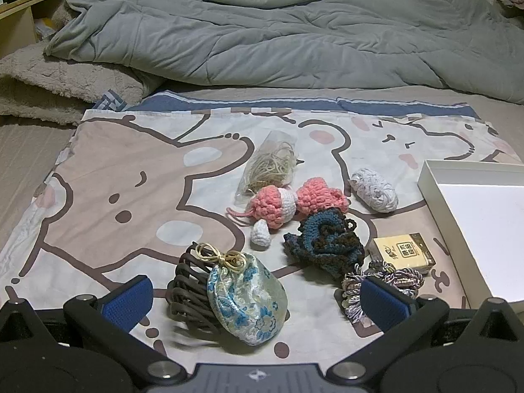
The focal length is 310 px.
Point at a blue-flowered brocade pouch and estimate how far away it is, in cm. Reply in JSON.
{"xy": [248, 299], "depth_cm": 29.3}
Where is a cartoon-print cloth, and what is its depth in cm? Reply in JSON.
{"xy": [141, 185], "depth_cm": 47.7}
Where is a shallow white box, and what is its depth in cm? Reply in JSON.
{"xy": [491, 210], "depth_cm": 42.7}
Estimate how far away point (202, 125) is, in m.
0.580
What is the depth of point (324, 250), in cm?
33.4
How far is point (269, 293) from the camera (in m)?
0.310
